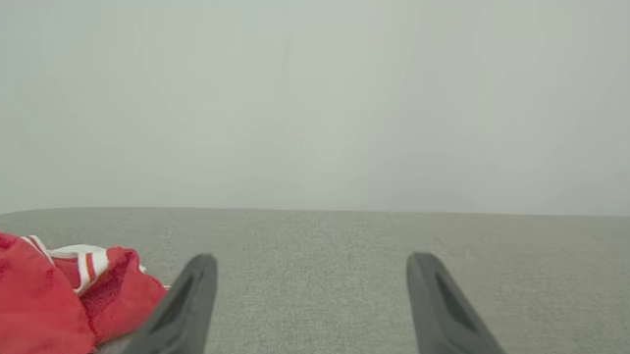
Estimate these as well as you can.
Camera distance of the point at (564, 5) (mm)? 553
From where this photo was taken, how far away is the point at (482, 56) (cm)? 56.5
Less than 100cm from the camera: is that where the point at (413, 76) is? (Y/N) Y
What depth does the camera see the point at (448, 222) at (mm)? 438
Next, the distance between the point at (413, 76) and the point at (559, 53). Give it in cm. 17.2
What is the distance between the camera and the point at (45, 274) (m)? 0.252
